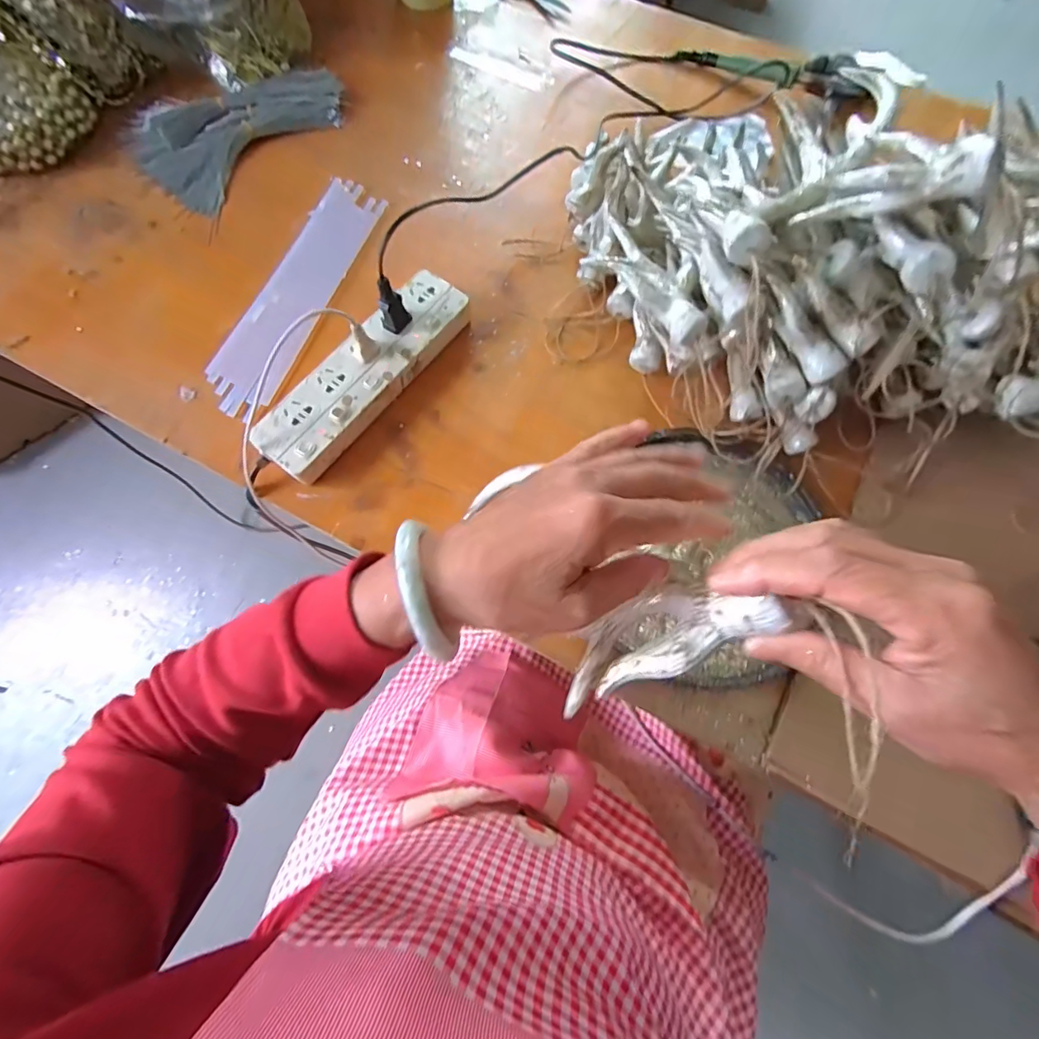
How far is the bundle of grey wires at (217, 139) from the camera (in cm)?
61.1
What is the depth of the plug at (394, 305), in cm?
46.8
